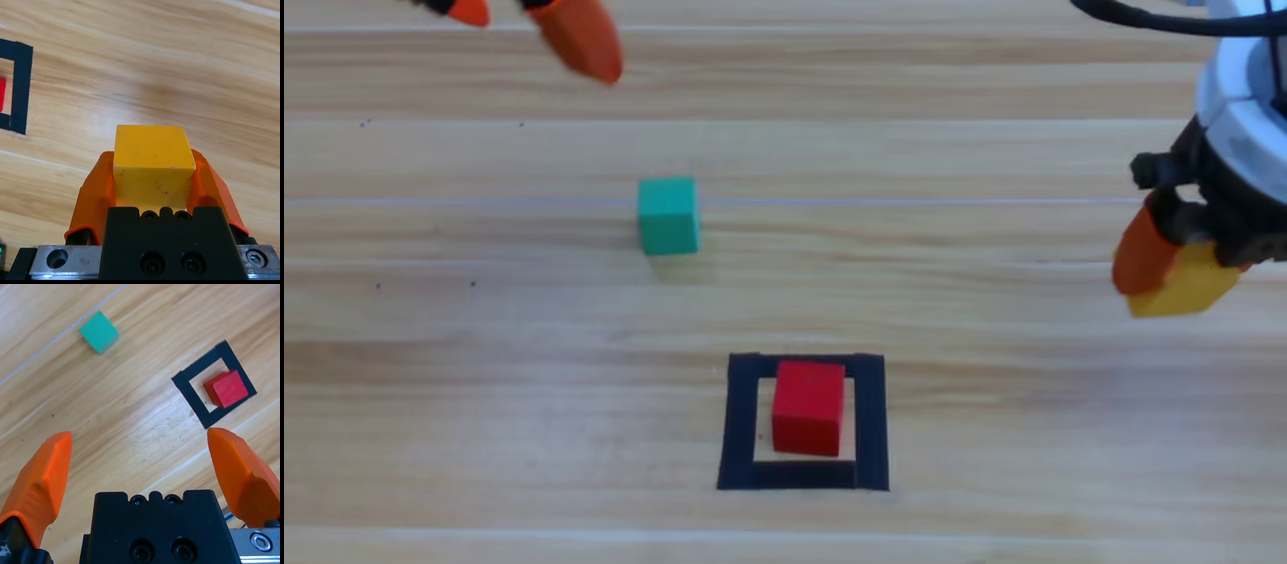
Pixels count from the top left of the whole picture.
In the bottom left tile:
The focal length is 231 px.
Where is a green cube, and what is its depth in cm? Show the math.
Position in the image: (98, 332)
Opposite edges: (89, 343), (111, 321)
Size in the image = sqrt((111 - 89)^2 + (343 - 321)^2) = 31 px
Real size ≈ 4.2 cm
Distance = focal length * real size / size in the image = 231 * 4.2 / 31 = 31.3 cm
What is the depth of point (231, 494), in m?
0.11
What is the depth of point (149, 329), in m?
0.35
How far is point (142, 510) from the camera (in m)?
0.07
